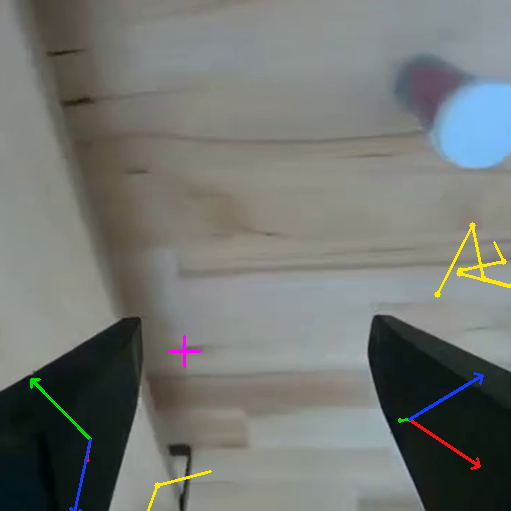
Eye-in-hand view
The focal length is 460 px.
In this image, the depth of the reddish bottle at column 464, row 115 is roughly 13.7 centimeters.
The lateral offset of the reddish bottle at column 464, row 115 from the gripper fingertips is 6.3 centimeters right.
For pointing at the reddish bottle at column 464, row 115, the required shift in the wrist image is up.
